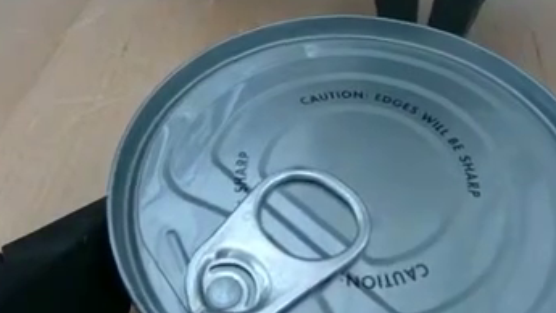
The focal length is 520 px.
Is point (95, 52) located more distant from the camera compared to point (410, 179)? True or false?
true
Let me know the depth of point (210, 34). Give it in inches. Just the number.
6.9
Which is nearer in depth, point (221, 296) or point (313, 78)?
point (221, 296)
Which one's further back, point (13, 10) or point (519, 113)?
point (13, 10)
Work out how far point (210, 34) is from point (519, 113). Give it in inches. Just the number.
4.3
